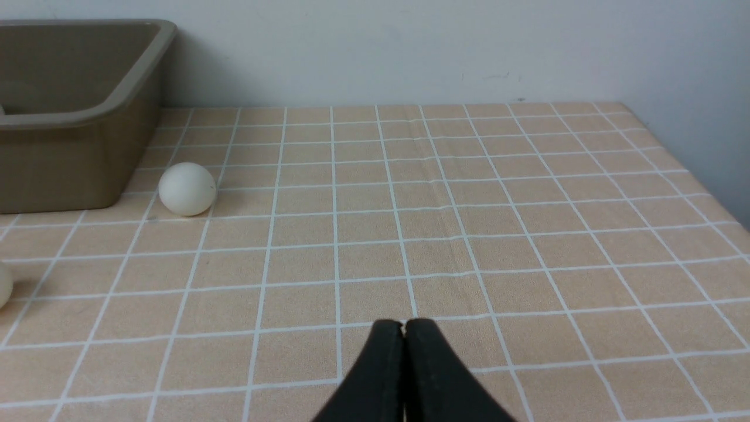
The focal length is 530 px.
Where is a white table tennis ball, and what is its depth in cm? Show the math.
Location: (186, 182)
Edge pixels: (161, 202), (212, 176)
Span in the image = sqrt((212 - 161)**2 + (202 - 176)**2) = 57 px
Real span ~ 4.1 cm
Distance = focal length * real span / span in the image = 530 * 4.1 / 57 = 38.1 cm
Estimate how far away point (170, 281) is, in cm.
35.7
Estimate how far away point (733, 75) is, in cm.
56.0
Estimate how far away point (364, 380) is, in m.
0.088
